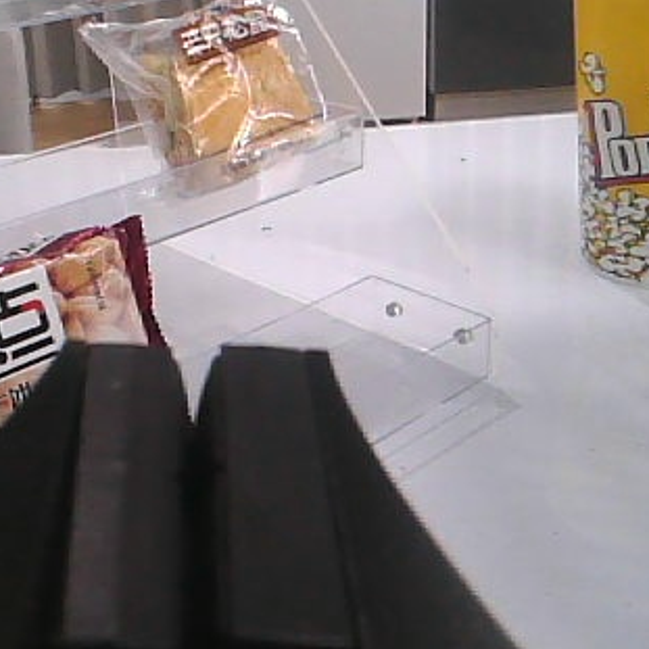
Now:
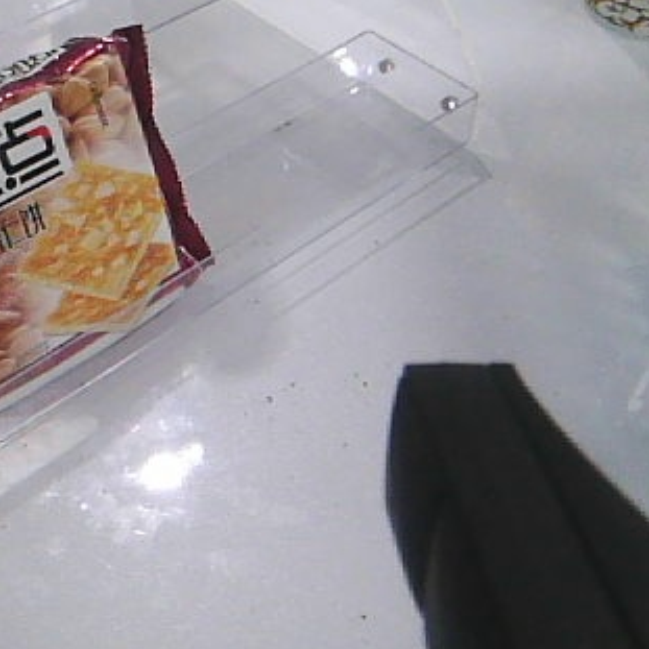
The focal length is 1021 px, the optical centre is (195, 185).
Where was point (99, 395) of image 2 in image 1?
hidden
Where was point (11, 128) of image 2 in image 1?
[4, 298]
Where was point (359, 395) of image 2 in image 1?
hidden
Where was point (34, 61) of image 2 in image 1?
[31, 246]
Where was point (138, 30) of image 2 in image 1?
[137, 222]
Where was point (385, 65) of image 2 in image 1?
[392, 308]
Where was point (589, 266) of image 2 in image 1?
[640, 482]
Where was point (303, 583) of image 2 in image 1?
out of view
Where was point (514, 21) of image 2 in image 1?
[519, 280]
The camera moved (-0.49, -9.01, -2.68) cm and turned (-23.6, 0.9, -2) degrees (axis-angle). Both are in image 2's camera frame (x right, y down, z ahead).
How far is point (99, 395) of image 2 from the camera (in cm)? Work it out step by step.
In image 1: hidden, so can't triangulate
Depth by eye ≈ 42.9 cm
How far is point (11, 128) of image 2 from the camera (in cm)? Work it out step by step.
In image 1: (4, 298)
Lens distortion: small
With the camera's turn undone = (4, 298) rotated by (23.6, -0.9, 2) degrees = (-18, -141)
Shift in y = -141 − 128 = -269 px
Pixels from centre = -141 − 185 = -326 px
Depth = (focal length × move down − pixels from centre × move ahead) / shift = (1021 × (-9.01) − (-326) × (-2.68)) / (-269) = (-9199.21 − 873.68) / (-269) = -10072.89 / (-269) = 37.4 cm
